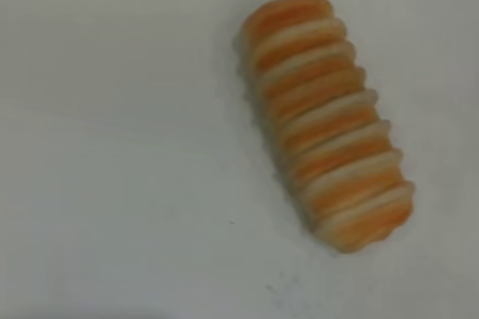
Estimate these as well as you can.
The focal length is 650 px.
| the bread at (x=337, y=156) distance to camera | 30.7 cm |
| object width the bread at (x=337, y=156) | 5.4 cm |
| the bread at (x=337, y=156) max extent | 12.3 cm |
